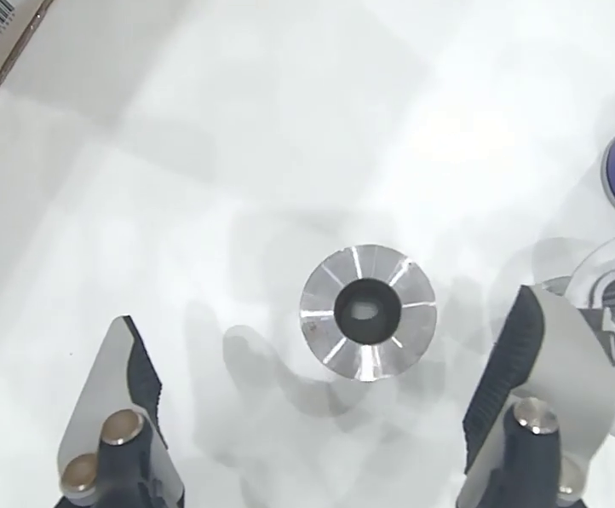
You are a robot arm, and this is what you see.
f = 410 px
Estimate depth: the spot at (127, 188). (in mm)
Depth: 187 millimeters.
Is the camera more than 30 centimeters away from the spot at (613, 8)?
No
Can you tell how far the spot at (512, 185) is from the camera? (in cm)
Estimated at 16.3 centimeters.
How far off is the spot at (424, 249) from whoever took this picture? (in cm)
It's roughly 16.4 centimeters from the lens.
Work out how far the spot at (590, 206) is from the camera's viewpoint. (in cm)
Close to 15.7 centimeters.
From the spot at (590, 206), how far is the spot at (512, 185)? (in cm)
Approximately 3.3 centimeters.
